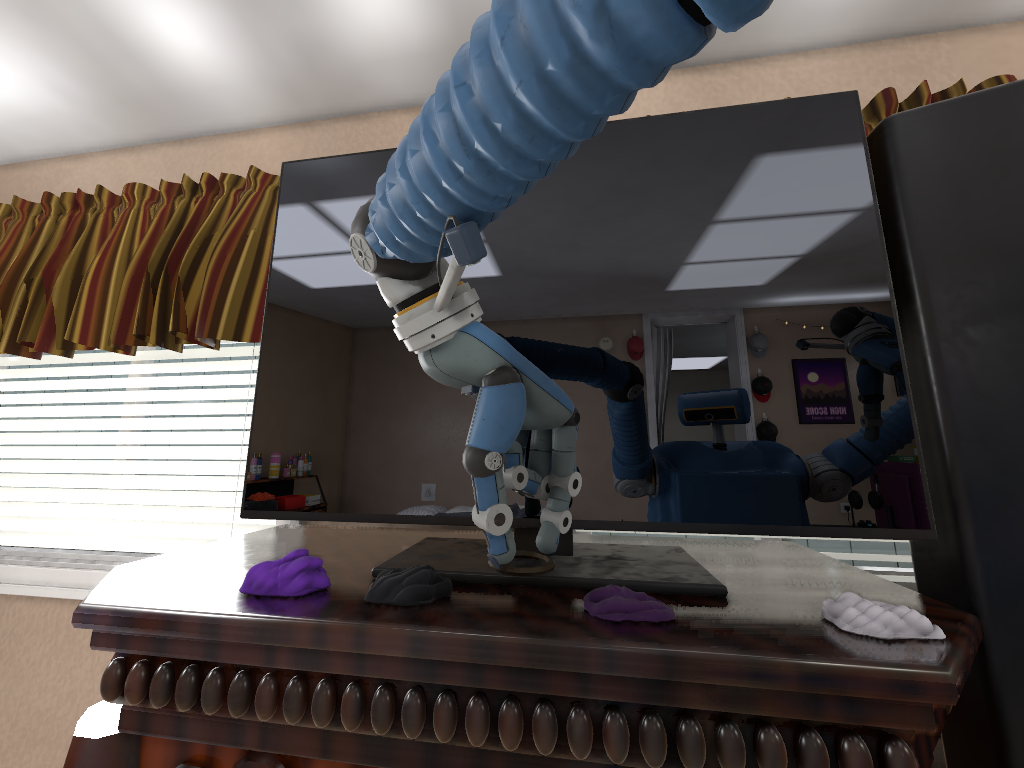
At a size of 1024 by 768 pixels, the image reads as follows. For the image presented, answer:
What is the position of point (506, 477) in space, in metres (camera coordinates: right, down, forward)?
(-0.006, 0.096, 0.401)

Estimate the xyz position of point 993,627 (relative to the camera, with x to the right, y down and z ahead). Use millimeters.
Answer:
(508, 257, 410)

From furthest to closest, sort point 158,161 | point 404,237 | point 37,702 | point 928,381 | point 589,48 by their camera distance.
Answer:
1. point 158,161
2. point 37,702
3. point 928,381
4. point 404,237
5. point 589,48

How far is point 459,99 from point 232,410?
39.88 inches

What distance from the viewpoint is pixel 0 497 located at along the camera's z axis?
39.81 inches

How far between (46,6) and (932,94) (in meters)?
1.76

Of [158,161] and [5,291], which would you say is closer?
[5,291]

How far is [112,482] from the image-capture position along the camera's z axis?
971 mm

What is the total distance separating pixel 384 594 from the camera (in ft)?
1.26

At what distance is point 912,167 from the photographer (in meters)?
0.50

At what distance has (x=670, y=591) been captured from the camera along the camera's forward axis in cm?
41.2

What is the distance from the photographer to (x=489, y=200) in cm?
25.6

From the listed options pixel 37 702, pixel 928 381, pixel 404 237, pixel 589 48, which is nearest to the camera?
pixel 589 48

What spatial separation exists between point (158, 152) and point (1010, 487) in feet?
6.04

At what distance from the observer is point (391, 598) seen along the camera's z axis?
1.251 ft

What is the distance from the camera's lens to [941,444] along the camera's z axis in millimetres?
454

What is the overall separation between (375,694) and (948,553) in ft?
2.09

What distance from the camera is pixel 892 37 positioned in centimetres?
81.8

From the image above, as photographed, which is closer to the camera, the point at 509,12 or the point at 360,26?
the point at 509,12

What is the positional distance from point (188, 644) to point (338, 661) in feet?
0.52

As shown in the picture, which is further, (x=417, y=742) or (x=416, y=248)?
(x=417, y=742)

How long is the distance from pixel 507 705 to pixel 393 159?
448 mm

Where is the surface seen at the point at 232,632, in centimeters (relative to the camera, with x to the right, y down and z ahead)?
(-25.5, 22.7, 35.4)
